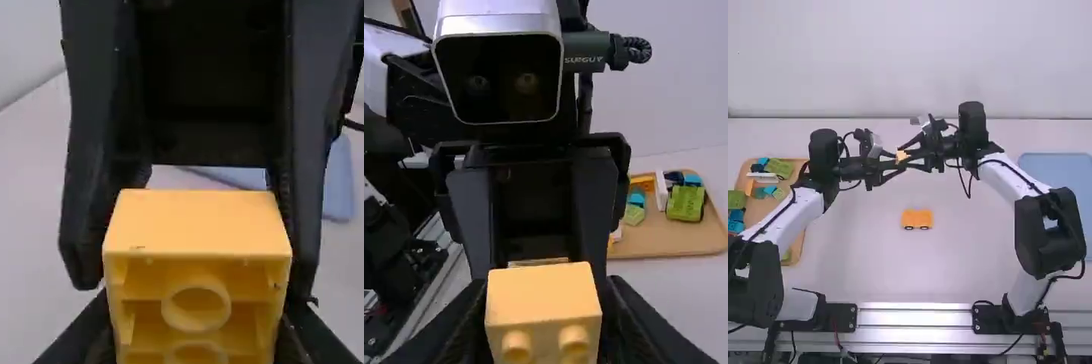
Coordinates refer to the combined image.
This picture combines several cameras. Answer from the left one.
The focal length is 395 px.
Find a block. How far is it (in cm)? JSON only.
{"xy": [198, 226], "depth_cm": 7.3}
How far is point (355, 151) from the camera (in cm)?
72.9
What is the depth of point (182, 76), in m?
0.13
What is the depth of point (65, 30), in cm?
10.2
